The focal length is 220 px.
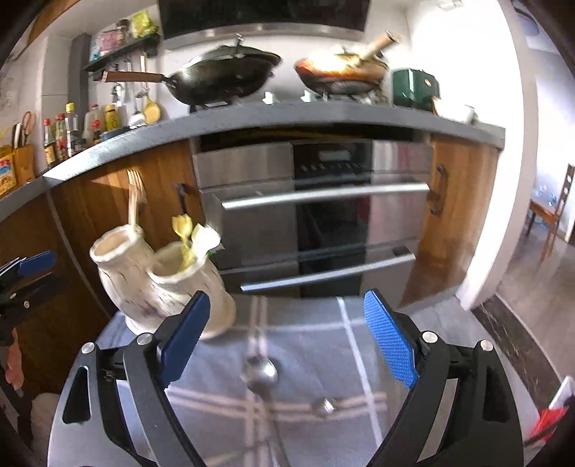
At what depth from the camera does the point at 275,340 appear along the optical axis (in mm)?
269

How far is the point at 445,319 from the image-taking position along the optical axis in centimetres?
75.5

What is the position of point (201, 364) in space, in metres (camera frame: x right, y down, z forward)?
(-0.108, 0.166, 0.235)

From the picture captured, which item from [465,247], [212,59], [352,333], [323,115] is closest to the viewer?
[352,333]

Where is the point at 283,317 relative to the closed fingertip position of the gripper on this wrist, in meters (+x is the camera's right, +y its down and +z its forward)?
(-0.004, 0.081, 0.174)

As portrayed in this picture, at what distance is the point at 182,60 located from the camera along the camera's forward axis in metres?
0.661

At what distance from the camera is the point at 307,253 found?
0.554 metres

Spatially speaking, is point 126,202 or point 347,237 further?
point 347,237

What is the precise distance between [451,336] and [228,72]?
1237mm

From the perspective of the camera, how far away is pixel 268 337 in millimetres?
274

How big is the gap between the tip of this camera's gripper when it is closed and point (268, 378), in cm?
15.7

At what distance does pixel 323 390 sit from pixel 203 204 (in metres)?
0.408

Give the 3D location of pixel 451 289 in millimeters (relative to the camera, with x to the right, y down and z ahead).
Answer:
(783, 253, 801)

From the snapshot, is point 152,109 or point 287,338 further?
point 152,109

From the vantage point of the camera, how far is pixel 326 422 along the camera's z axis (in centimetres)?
16.5

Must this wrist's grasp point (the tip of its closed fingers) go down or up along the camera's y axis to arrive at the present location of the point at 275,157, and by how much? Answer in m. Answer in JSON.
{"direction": "up", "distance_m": 0.194}

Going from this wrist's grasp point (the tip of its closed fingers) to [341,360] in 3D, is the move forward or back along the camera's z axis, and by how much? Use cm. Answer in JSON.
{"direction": "forward", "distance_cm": 10.3}

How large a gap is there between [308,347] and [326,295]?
387 mm

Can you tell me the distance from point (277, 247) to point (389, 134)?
419mm

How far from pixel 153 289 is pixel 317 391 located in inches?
8.76

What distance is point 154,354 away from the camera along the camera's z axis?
6.3 cm

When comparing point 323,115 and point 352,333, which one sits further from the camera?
point 323,115

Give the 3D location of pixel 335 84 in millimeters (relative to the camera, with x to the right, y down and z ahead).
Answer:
(151, -457, 547)

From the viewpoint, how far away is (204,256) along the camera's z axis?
24.3 cm

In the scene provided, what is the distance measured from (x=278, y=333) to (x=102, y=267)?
0.245 metres

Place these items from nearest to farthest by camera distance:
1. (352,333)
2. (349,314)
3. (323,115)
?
(352,333) < (349,314) < (323,115)

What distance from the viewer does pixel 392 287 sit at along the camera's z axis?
67.4 cm
